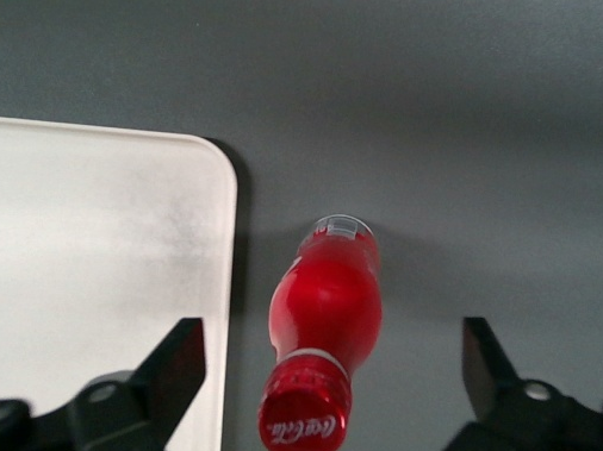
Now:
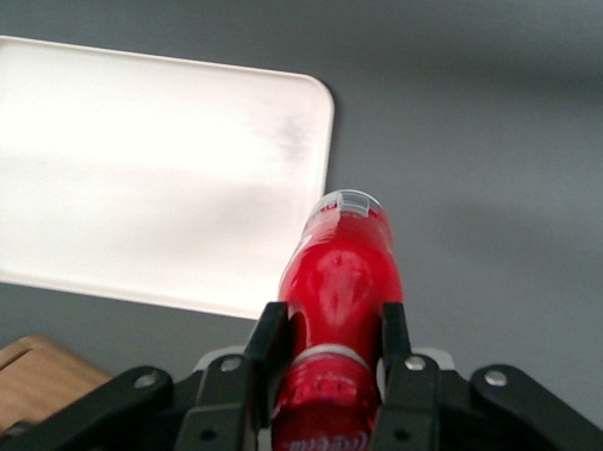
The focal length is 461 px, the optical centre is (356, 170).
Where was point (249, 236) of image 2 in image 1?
hidden
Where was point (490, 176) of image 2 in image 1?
[481, 275]
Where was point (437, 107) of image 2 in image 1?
[398, 176]
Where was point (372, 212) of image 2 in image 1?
moved
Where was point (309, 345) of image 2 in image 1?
moved
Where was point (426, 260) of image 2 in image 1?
[391, 402]
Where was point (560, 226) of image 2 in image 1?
[588, 342]
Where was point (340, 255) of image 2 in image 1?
moved
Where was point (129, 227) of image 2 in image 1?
out of view
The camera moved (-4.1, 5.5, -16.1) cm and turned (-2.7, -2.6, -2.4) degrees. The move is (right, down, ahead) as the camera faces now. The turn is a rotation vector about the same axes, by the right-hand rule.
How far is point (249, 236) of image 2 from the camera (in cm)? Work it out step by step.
Same point in image 1: hidden, so can't triangulate
Depth by eye ≈ 49.2 cm
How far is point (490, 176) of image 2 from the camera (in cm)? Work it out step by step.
Same point in image 1: (481, 275)
Lens distortion: small
With the camera's turn undone = (481, 275) rotated by (2.7, 2.6, 2.4) degrees = (498, 259)
Disparity in y = 259 − 176 = 83 px
Pixels from centre = 259 − 170 = 89 px
Depth = (focal length × move down − pixels from centre × move ahead) / disparity = (461 × 5.5 − 89 × (-16.1)) / 83 = (2535.5 − (-1432.9)) / 83 = 3968.4 / 83 = 47.8 cm
